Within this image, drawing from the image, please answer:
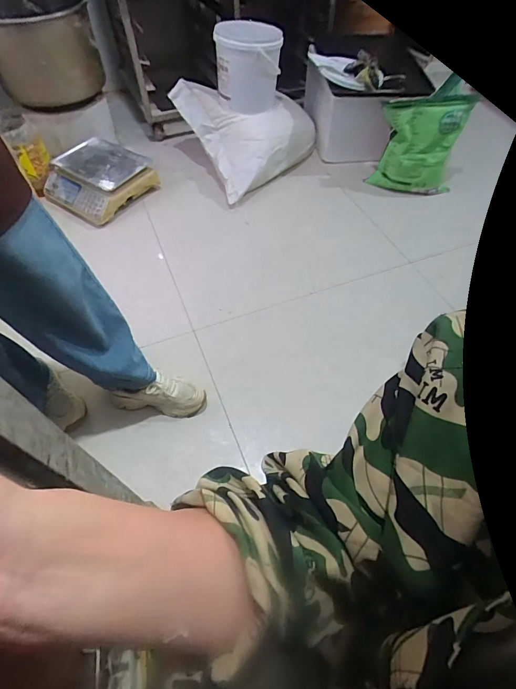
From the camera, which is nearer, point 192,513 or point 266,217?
point 192,513

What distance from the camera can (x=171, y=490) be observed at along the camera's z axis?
87.9 cm

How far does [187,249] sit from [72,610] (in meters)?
1.342

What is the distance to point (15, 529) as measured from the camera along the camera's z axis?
16.9 centimetres

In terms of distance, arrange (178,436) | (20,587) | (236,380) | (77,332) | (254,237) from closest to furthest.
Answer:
(20,587) → (77,332) → (178,436) → (236,380) → (254,237)

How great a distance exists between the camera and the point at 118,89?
173.3 cm

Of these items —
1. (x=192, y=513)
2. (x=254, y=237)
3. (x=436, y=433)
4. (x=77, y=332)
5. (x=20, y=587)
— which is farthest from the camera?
(x=254, y=237)

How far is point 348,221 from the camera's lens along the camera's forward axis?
5.006 ft

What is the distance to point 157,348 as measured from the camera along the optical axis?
3.563ft

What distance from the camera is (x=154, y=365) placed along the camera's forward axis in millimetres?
1029

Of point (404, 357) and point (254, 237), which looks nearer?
point (404, 357)

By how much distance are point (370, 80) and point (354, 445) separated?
5.398 feet

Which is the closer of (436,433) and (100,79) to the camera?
(436,433)

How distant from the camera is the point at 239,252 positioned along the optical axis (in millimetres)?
1438

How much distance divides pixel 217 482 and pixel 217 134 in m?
1.515

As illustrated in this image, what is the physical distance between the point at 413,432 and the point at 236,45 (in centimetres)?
164.3

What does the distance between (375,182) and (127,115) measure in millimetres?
1185

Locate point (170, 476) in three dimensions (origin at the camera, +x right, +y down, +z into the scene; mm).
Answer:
(-211, 318, 900)

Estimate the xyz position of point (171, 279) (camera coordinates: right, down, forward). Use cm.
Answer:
(-31.7, -23.6, 135.5)

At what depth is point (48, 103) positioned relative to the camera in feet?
4.933

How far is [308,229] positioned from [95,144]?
36.83 inches

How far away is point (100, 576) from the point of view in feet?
0.634

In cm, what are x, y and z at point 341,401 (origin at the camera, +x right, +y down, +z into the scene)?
(23.4, 15.7, 103.8)
